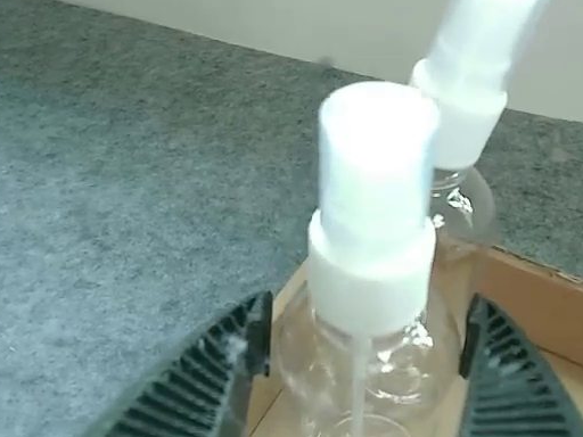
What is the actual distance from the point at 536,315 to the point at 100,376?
16.9 cm

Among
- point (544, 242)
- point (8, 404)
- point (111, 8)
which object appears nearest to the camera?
point (8, 404)

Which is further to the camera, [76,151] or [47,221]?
[76,151]

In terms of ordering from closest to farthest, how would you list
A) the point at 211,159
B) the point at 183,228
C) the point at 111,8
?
the point at 183,228 → the point at 211,159 → the point at 111,8

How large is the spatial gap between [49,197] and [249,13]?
0.185 meters

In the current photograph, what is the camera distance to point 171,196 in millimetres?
275

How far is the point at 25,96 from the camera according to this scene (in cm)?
35.0

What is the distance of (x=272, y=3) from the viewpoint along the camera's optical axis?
347mm

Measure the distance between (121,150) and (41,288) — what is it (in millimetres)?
97

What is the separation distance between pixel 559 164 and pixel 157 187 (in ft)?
0.715

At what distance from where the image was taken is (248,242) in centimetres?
24.9

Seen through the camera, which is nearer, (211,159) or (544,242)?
(544,242)

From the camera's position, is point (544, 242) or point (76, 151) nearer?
point (544, 242)

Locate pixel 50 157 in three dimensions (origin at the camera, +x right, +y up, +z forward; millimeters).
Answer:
(-137, 35, 304)

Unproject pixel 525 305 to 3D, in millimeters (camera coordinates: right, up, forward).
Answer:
(88, -33, 188)

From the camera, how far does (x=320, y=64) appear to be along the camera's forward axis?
0.358 m

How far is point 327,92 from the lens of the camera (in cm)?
33.3

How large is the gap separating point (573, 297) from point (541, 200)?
0.093 metres

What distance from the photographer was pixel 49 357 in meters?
0.215

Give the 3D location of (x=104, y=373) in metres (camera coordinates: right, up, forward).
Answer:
(-0.073, -0.061, 0.208)

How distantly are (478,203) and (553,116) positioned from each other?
7.98 inches

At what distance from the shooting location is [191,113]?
1.067 feet

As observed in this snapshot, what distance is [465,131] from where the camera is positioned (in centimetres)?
11.1
